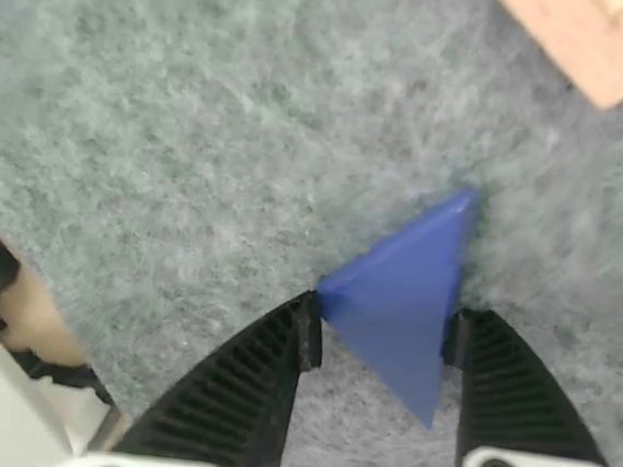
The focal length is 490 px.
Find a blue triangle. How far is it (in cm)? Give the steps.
Location: (388, 302)
Opposite edges: (319, 282), (454, 309)
Span in the image = sqrt((454 - 319)^2 + (309 - 282)^2) = 138 px
Real span: about 3.2 cm
Distance from the camera = focal length * real span / span in the image = 490 * 3.2 / 138 = 11.4 cm
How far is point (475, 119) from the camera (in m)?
0.098
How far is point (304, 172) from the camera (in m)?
0.109
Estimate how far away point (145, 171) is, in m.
0.116
